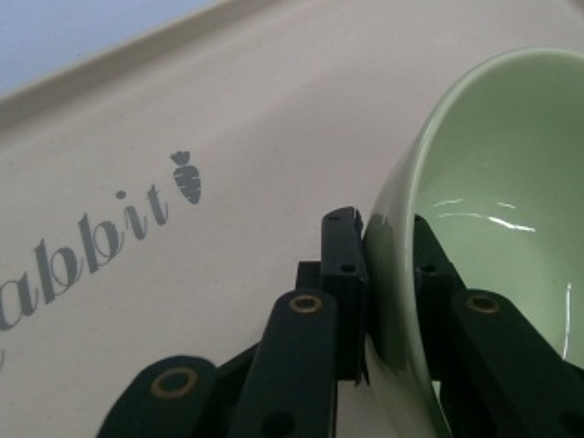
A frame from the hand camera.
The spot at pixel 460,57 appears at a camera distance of 189 millimeters.
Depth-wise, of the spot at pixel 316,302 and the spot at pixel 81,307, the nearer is the spot at pixel 316,302.
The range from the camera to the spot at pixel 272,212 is 142 millimeters.
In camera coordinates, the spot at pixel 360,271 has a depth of 76 millimeters.
